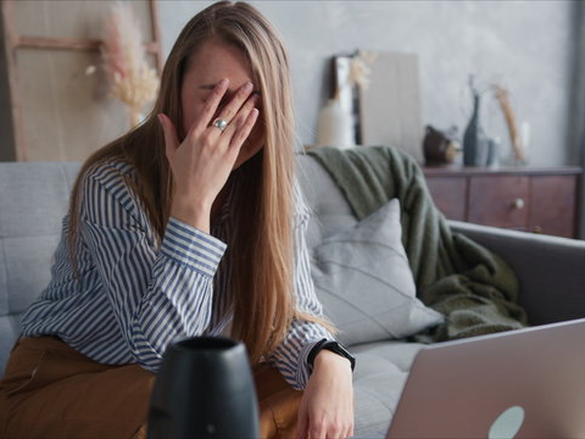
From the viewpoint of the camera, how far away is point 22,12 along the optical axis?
110 inches

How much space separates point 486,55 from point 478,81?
14 cm

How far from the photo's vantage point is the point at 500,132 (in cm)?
423

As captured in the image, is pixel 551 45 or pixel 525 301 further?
pixel 551 45

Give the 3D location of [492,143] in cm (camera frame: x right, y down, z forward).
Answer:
(93, -35, 378)

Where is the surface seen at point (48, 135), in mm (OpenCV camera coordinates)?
(-865, -295, 2847)

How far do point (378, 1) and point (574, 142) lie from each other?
1555 mm

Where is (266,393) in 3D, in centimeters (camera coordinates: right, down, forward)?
(-4, 27, 125)

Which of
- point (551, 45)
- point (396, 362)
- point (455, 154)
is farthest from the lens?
point (551, 45)

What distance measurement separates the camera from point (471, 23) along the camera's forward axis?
13.4ft

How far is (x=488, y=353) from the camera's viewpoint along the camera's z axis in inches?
32.1

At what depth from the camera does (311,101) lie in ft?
11.8

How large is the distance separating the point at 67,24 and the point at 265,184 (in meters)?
1.89

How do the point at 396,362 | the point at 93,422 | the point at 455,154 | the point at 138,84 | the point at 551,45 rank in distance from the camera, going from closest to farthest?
the point at 93,422
the point at 396,362
the point at 138,84
the point at 455,154
the point at 551,45

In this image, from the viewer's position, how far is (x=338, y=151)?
254cm

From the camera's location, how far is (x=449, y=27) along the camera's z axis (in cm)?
400

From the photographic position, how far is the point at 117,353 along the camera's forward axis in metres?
1.32

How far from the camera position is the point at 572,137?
4559 millimetres

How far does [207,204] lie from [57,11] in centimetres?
202

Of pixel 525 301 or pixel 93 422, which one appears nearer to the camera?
pixel 93 422

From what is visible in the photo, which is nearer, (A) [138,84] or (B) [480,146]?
(A) [138,84]

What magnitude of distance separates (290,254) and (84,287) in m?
0.35

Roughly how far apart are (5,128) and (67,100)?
241 mm
